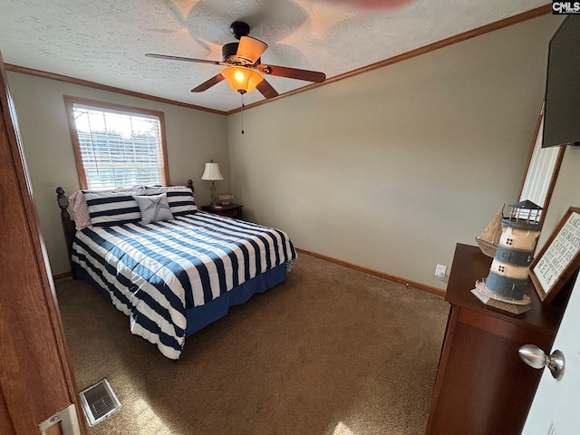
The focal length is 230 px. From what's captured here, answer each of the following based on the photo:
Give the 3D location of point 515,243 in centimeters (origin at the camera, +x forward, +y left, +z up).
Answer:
(84, -83, -9)

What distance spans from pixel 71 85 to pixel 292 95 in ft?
8.37

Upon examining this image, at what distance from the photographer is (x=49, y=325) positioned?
0.42m

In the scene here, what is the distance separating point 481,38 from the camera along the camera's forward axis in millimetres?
1831

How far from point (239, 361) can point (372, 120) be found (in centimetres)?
260

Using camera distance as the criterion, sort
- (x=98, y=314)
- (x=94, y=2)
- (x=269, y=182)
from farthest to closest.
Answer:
(x=269, y=182) > (x=98, y=314) > (x=94, y=2)

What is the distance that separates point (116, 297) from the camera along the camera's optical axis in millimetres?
1939

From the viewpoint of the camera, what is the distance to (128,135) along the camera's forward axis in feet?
10.0

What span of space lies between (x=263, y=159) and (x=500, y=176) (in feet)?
9.48

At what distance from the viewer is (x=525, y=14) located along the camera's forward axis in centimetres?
163

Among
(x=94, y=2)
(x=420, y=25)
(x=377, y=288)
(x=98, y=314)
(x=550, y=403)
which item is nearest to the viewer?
(x=550, y=403)

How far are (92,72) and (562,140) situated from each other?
372 cm

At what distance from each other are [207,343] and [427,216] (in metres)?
2.32

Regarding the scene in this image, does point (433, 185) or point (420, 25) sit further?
point (433, 185)

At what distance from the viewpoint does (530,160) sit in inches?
67.3

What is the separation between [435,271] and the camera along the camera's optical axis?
2.36m

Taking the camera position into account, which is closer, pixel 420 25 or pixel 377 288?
pixel 420 25

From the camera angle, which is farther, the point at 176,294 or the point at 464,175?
the point at 464,175

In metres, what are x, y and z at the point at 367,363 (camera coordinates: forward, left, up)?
(1.61, -0.54, -1.03)

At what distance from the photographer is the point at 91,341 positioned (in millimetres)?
1755

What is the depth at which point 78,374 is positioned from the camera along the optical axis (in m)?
1.48

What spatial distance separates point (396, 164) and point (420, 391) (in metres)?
1.95

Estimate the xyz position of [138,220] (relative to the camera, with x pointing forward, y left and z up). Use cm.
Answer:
(278, 185, -4)
